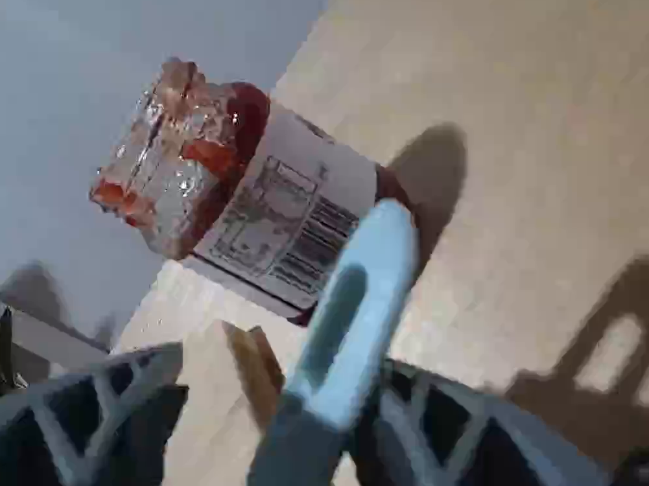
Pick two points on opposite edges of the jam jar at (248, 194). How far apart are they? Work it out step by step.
Actual size: about 5.2 cm
Edges: (200, 272), (298, 115)
Size in the image = sqrt((298 - 200)^2 + (272 - 115)^2) = 185 px
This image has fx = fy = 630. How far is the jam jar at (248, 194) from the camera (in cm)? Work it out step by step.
Distance from the camera = focal length * actual size / size in the image = 630 * 5.2 / 185 = 17.7 cm
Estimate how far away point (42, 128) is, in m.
1.701
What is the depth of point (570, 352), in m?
0.121
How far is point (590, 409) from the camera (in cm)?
11.0
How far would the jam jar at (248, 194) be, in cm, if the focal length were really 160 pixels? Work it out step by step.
Distance from the camera = focal length * actual size / size in the image = 160 * 5.2 / 185 = 4.5 cm
